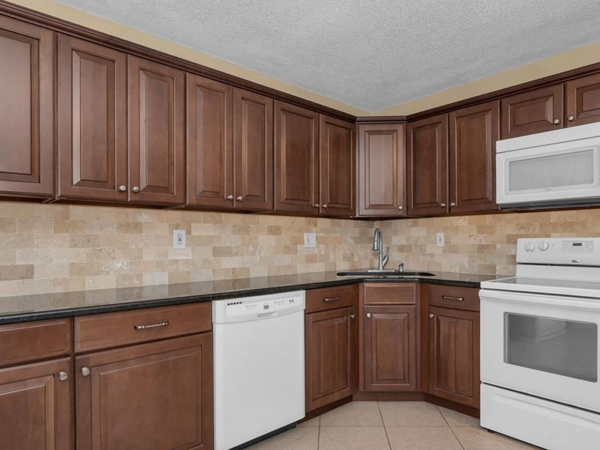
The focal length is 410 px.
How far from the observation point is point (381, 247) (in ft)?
12.2

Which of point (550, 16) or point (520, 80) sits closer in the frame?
point (550, 16)

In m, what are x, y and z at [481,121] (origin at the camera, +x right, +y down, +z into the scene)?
(1.30, -0.73, 2.88)

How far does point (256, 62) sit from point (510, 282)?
7.48ft

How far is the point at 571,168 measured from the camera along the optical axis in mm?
2369

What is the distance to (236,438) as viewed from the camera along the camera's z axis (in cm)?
219

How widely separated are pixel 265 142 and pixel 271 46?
1.99ft

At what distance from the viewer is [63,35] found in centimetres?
205

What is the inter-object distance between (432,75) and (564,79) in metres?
0.94

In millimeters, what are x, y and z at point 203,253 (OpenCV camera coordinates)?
(-644, 197, 2775)

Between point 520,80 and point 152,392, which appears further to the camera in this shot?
point 520,80

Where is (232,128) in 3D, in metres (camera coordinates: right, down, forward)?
(-0.42, -0.60, 2.64)

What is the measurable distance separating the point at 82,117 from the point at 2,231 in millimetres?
680

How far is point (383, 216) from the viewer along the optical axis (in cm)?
340

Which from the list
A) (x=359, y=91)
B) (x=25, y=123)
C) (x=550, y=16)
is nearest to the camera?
(x=25, y=123)

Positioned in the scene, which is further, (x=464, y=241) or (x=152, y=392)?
(x=464, y=241)

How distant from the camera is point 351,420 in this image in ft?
8.69

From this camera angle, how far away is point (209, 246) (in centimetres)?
281

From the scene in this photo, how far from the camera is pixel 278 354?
7.94 ft

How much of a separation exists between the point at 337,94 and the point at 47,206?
2392 millimetres

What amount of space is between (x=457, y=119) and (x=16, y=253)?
9.49ft

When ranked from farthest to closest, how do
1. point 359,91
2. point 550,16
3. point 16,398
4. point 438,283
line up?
1. point 359,91
2. point 438,283
3. point 550,16
4. point 16,398

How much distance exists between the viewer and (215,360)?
7.08 feet
